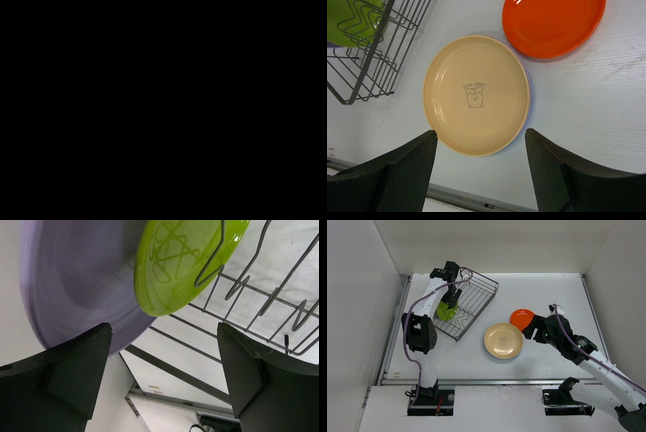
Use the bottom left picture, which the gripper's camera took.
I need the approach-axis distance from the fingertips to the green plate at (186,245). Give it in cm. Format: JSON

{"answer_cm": 4.7}

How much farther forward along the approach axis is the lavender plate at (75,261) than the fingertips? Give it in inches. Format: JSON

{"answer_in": 0.4}

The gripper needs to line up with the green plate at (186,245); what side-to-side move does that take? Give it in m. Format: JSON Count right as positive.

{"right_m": 0.017}

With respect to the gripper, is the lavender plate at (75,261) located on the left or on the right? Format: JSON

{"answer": "left"}

